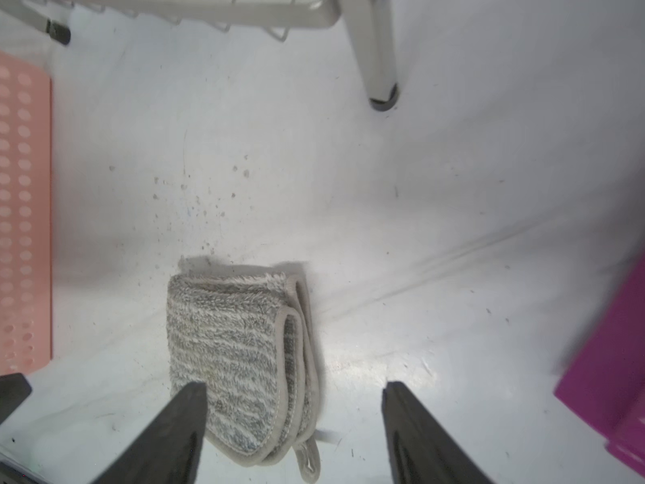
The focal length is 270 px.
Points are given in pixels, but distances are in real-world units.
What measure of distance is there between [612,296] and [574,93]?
0.087 metres

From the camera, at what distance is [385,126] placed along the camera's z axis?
159 millimetres

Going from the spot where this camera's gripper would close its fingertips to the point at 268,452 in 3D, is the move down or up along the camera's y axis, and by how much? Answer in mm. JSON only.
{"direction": "down", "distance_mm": 81}

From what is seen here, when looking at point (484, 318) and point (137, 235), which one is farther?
point (137, 235)

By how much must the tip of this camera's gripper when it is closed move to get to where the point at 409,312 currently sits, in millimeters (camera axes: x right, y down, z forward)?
(59, -12, 70)

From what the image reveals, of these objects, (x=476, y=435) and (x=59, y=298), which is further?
(x=59, y=298)

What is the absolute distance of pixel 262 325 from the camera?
17.3 centimetres

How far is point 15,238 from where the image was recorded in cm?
24.0

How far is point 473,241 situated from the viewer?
151mm

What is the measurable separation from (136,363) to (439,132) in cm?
30.7

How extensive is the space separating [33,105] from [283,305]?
0.303 metres

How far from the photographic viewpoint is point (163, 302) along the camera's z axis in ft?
0.744

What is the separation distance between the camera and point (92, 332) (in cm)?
26.4

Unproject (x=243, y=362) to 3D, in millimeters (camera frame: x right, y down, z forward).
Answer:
(-55, 77, 181)

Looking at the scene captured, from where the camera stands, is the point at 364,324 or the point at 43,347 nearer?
the point at 364,324

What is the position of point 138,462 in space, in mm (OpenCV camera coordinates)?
(-42, 46, 57)

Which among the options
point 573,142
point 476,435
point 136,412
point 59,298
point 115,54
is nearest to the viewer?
point 573,142

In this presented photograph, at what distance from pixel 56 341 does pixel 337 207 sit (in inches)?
14.32

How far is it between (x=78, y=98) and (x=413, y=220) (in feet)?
1.036

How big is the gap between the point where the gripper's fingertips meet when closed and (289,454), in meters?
0.144

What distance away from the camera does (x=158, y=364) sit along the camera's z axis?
237 mm

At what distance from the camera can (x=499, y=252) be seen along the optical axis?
0.488 feet

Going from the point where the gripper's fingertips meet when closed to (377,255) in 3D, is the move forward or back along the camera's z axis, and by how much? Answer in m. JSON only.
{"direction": "forward", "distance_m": 0.072}

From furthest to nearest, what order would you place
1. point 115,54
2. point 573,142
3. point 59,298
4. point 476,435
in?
1. point 59,298
2. point 115,54
3. point 476,435
4. point 573,142

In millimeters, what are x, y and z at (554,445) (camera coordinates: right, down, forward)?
(116, 96, 150)

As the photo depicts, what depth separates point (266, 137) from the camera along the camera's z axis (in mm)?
181

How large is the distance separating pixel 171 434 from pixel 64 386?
0.367 meters
